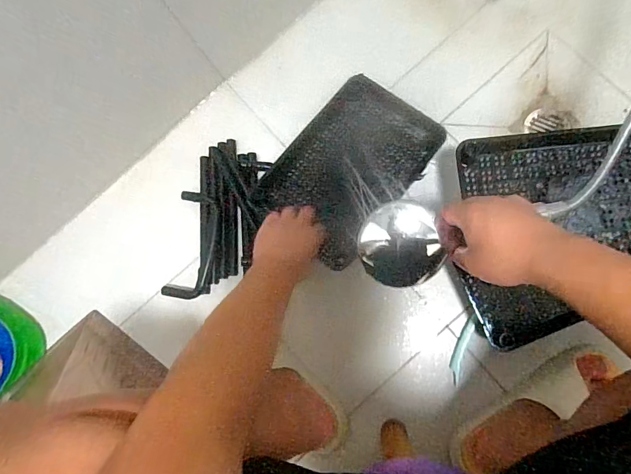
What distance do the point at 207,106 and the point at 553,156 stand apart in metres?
0.629

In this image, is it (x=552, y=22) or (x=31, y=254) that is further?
(x=31, y=254)

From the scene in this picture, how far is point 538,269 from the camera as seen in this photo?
0.335 meters

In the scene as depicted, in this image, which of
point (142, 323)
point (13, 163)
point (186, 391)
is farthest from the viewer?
point (142, 323)

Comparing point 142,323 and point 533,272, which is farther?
point 142,323

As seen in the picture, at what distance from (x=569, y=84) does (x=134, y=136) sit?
0.826 m

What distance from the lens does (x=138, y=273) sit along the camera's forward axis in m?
0.874

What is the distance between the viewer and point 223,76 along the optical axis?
0.776 metres

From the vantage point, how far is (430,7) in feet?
2.543

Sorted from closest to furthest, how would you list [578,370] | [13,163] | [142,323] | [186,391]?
1. [186,391]
2. [578,370]
3. [13,163]
4. [142,323]

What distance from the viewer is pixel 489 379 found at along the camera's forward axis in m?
0.647

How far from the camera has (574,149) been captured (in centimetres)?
59.1

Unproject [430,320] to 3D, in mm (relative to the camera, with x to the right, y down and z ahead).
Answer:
(209, 151, 703)

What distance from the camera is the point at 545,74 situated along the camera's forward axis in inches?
28.35

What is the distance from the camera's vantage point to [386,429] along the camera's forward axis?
0.686 meters

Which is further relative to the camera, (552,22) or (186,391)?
(552,22)

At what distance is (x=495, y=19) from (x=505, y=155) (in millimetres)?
327

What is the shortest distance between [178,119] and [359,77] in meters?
0.360

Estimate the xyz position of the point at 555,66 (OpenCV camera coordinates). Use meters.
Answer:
(0.456, -0.324, 0.716)

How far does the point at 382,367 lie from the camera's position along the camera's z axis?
71.3 cm

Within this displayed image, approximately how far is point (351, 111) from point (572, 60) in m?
0.430

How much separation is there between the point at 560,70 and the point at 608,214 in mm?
309

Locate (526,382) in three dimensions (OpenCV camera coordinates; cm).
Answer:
(36.5, 25.0, 66.1)
